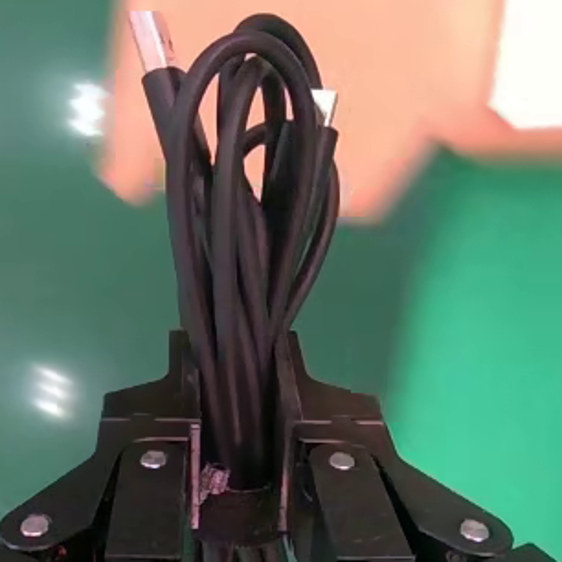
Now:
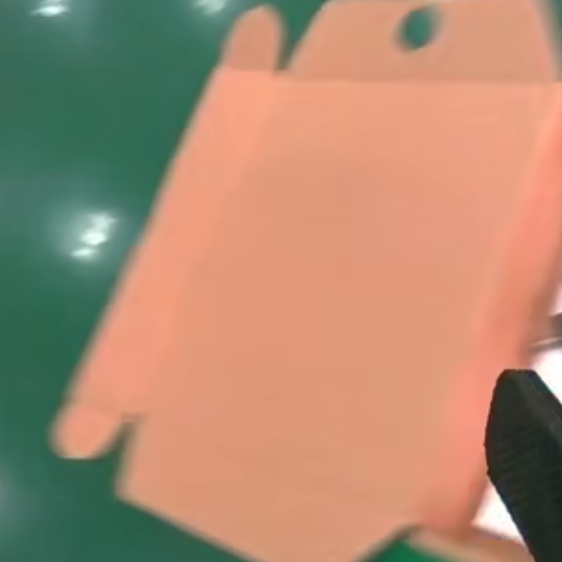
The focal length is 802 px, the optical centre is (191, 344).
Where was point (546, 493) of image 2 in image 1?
on the gripper
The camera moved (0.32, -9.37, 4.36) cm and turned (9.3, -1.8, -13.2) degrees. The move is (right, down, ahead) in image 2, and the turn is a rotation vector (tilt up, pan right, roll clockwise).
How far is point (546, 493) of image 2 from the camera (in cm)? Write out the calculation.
Same point in image 1: it moves with the camera, so can't triangulate
Depth: about 13.2 cm
